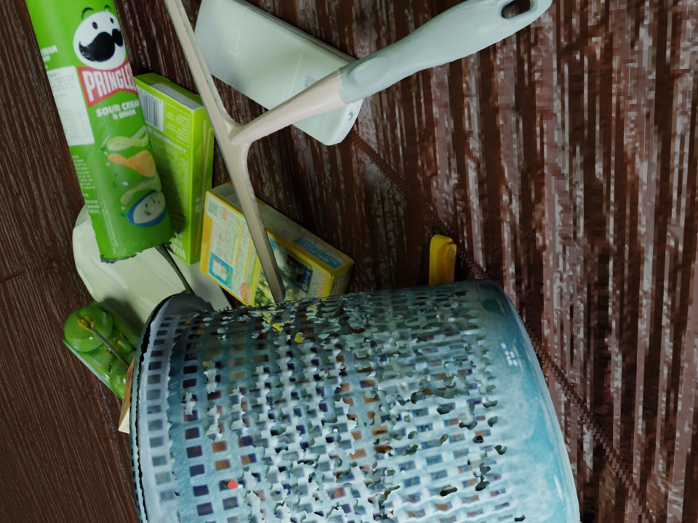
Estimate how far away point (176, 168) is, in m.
0.590
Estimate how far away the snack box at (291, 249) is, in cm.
55.1
